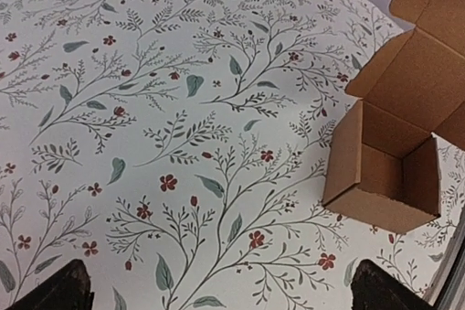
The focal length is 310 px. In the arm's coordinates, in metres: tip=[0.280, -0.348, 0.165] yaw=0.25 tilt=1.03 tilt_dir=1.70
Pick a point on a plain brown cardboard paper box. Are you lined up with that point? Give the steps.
Plain brown cardboard paper box: at (425, 84)
Going straight down, the gripper lands at: (180, 295)
Gap right in the image ≈ 0.212 m
Gap up in the image ≈ 0.169 m
Image right, in the arm's axes = (cos(yaw), sin(yaw)) = (cos(0.25), sin(0.25)) = (0.969, 0.247)
Image up, in the arm's axes = (-sin(yaw), cos(yaw)) = (-0.247, 0.969)
Move = gap right × image right + gap up × image up = 0.212 × (0.969, 0.247) + 0.169 × (-0.247, 0.969) = (0.164, 0.216) m
Target = tip + move = (0.280, -0.348) + (0.164, 0.216) = (0.444, -0.132) m
Distance to move = √(0.164² + 0.216²) = 0.271 m
Lined up (within 0.02 m)? 0.271 ≥ 0.02, so no
